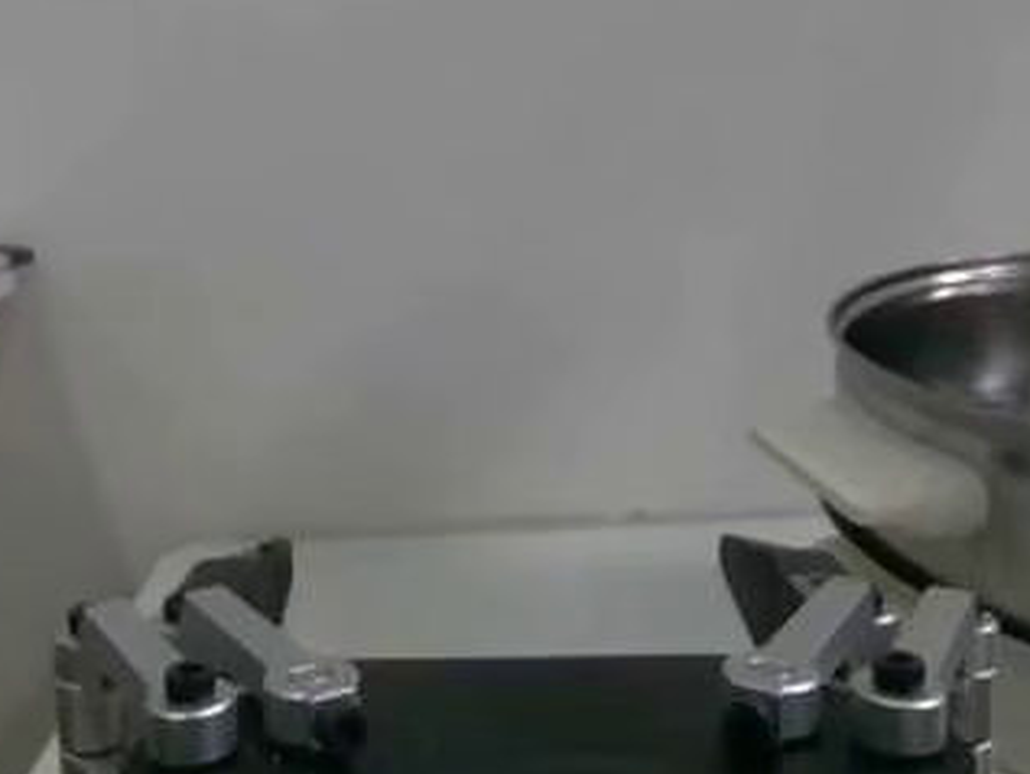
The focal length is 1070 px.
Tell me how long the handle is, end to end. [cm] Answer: About 7.9cm
